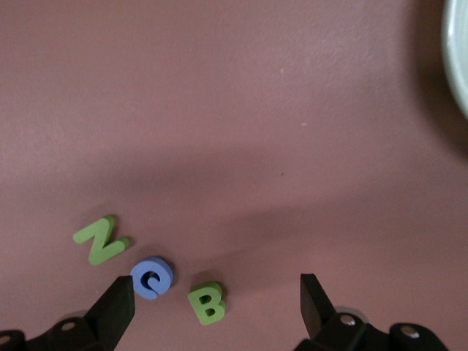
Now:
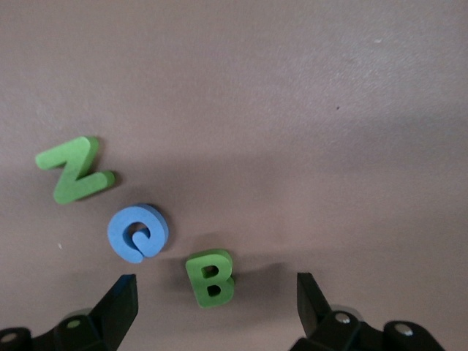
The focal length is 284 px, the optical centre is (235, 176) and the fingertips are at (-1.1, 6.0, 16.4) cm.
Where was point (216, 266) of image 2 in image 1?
[209, 295]
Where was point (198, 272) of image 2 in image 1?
[197, 300]
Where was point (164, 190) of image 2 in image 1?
[165, 245]
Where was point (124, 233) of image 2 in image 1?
[141, 280]
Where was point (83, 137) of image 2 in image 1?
[104, 218]
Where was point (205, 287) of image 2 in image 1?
[204, 310]
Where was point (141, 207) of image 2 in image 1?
[151, 260]
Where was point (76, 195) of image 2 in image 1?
[104, 258]
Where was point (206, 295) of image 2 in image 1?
[205, 316]
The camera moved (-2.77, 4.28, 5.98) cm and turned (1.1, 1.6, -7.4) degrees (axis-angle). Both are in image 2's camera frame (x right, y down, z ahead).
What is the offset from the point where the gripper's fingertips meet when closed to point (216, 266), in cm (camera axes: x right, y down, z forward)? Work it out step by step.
In image 1: (209, 295)
Lens distortion: small
With the camera's turn undone = (209, 295) rotated by (-1.1, -1.6, 7.4) degrees = (185, 297)
Disparity in x = 185 - 216 = -31 px
Pixels from centre = 185 - 235 = -50 px
Depth = (focal length × move right - pixels from centre × move ahead) / disparity = (284 × (-2.77) - (-50) × 5.98) / (-31) = (-786.68 - (-299)) / (-31) = -487.68 / (-31) = 15.7 cm
Right of the camera = (x - centre x) × depth / focal length = (216 - 235) × 15.7 / 284 = -1.1 cm
Down from the camera = (y - centre y) × depth / focal length = (266 - 176) × 15.7 / 284 = 5.0 cm
Offset = (right, down, depth) - fingertips = (-1.1, 5.0, 15.7) - (-1.1, 6.0, 16.4) = (0.0, -1.0, -0.7) cm
Is that point where the fingertips would close? maybe
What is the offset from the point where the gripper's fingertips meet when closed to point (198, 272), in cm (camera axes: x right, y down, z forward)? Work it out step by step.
In image 1: (197, 300)
Lens distortion: small
With the camera's turn undone = (197, 300) rotated by (-1.1, -1.6, 7.4) degrees = (172, 301)
Disparity in y = 301 - 272 = 29 px
Pixels from centre = 301 - 176 = 125 px
Depth = (focal length × move down - pixels from centre × move ahead) / disparity = (284 × 4.28 - 125 × 5.98) / 29 = (1215.52 - 747.5) / 29 = 468.02 / 29 = 16.1 cm
Right of the camera = (x - centre x) × depth / focal length = (198 - 235) × 16.1 / 284 = -2.1 cm
Down from the camera = (y - centre y) × depth / focal length = (272 - 176) × 16.1 / 284 = 5.4 cm
Offset = (right, down, depth) - fingertips = (-2.1, 5.4, 16.1) - (-1.1, 6.0, 16.4) = (-1.0, -0.6, -0.3) cm
Is that point where the fingertips would close? yes
